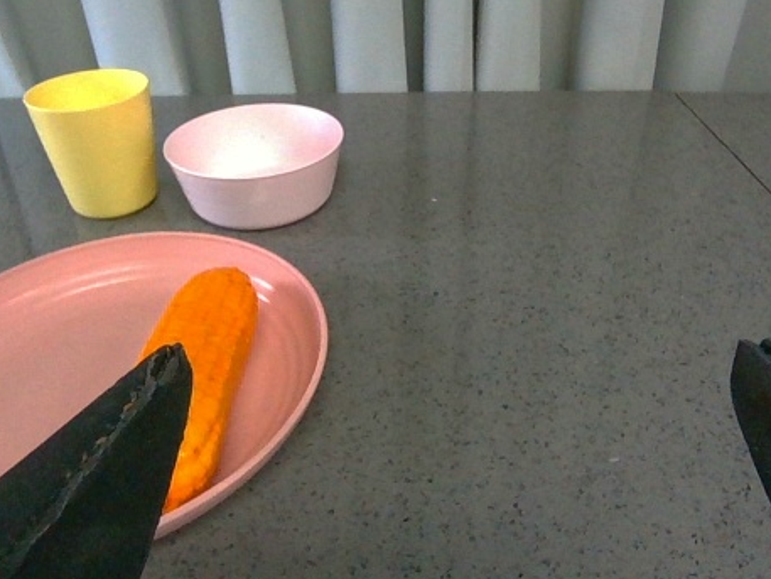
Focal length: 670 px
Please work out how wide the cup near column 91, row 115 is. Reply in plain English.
The span of the cup near column 91, row 115 from edge to edge is 6.5 cm.
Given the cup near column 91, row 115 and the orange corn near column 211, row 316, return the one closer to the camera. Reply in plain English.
Weighing the cup near column 91, row 115 against the orange corn near column 211, row 316 for camera distance, the nearer is the orange corn.
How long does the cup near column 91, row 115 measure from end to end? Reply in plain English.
The span of the cup near column 91, row 115 along its longest direction is 10.1 cm.
